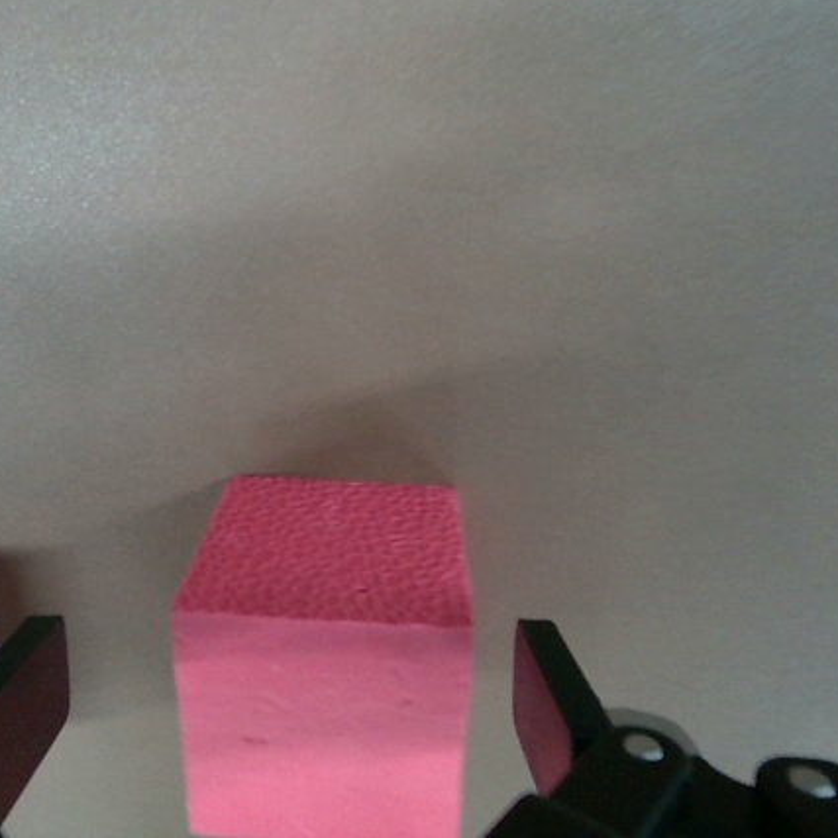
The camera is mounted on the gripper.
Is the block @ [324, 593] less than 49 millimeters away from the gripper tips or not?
Yes

